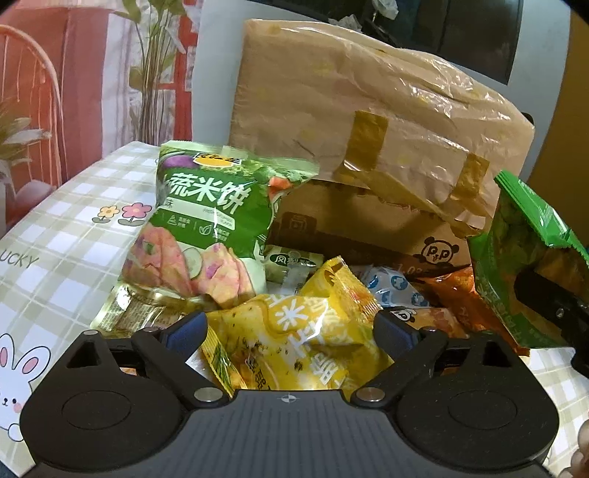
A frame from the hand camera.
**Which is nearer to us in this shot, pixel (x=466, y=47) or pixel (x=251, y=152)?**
pixel (x=251, y=152)

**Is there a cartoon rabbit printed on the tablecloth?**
Yes, at the left.

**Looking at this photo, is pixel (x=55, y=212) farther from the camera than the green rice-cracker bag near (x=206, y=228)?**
yep

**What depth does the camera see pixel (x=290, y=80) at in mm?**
193

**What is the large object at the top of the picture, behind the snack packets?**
It is a brown cardboard box with shiny packing tape on it.

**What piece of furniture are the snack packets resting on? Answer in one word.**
Table

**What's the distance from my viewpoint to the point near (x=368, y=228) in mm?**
265

